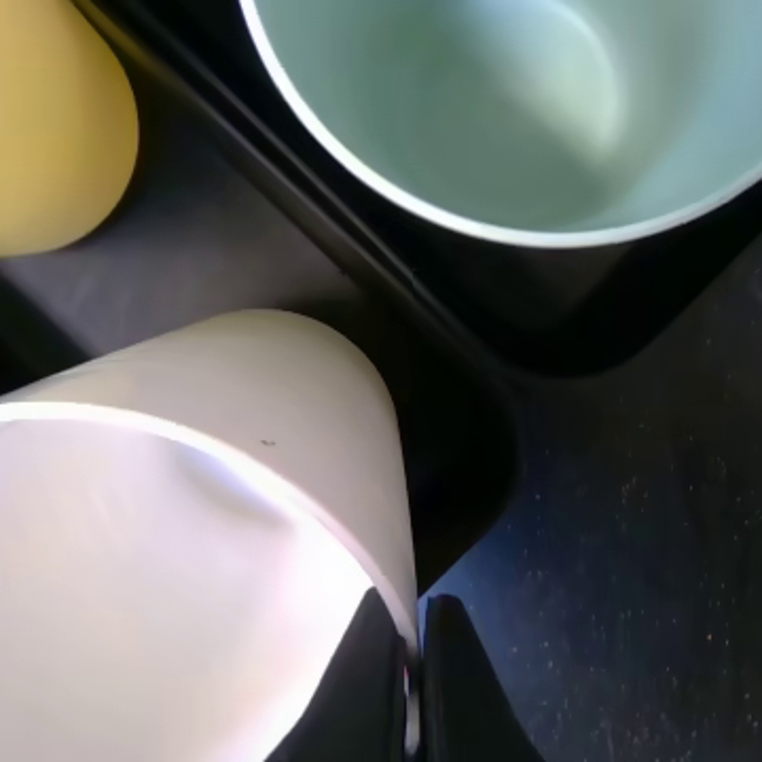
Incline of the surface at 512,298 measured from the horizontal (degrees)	2
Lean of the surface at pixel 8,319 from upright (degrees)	88
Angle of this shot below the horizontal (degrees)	81
